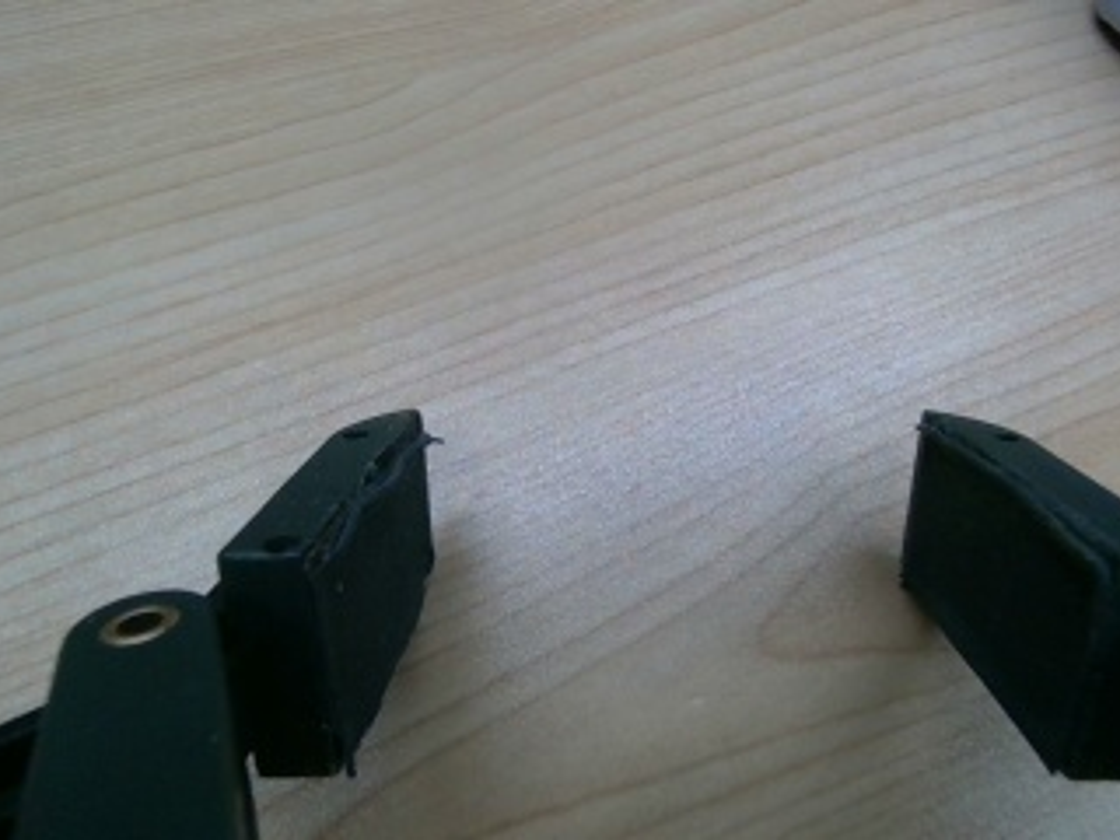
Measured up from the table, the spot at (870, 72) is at 0.00 meters.
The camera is 0.11 meters above the table.
